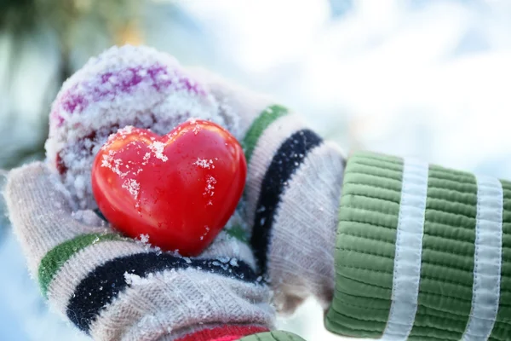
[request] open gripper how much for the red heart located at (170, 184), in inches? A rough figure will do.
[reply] Somewhere near 3 in.
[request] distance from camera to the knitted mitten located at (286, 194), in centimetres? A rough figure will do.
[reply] It's 43 cm away.
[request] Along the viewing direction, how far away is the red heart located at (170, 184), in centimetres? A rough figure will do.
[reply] It's about 39 cm away.
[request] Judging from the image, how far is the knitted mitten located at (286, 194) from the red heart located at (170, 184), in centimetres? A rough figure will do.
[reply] Roughly 6 cm.
